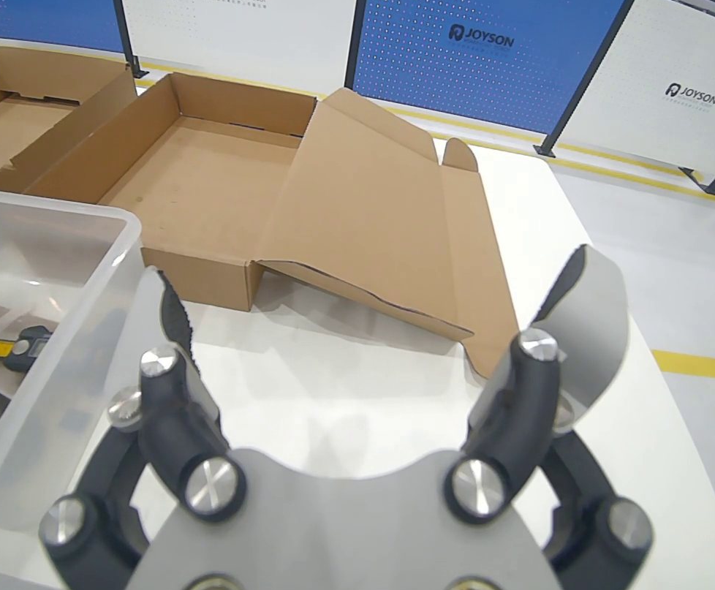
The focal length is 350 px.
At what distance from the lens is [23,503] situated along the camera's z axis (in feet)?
0.579

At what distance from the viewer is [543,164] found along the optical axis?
1.902 ft

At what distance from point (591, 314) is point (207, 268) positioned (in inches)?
10.46

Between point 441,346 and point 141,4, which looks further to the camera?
point 141,4

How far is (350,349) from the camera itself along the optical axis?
0.318 meters

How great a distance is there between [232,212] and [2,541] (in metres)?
0.317

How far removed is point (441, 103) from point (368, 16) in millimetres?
735

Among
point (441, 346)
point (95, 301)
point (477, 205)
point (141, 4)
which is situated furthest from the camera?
point (141, 4)

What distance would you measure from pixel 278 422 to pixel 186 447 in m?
0.214

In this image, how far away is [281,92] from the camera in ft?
1.496

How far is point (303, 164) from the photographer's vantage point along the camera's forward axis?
36.0cm

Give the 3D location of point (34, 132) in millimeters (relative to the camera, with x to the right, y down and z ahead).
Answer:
(-431, -212, 413)

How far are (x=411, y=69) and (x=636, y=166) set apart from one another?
5.965ft

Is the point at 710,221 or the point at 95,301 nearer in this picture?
the point at 95,301

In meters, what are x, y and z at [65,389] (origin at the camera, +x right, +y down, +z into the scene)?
(-0.165, 0.054, 0.194)

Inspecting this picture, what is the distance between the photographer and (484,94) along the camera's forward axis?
2.188 metres

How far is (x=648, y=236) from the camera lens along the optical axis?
1.893m

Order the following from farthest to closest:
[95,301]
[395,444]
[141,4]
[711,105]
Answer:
[711,105]
[141,4]
[395,444]
[95,301]

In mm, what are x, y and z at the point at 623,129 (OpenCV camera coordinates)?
(1833, -1121, 2238)

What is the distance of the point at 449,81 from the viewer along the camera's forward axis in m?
2.146

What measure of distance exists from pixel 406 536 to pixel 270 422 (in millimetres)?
232

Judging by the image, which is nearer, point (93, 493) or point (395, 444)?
point (93, 493)

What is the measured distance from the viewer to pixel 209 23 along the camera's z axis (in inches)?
76.98
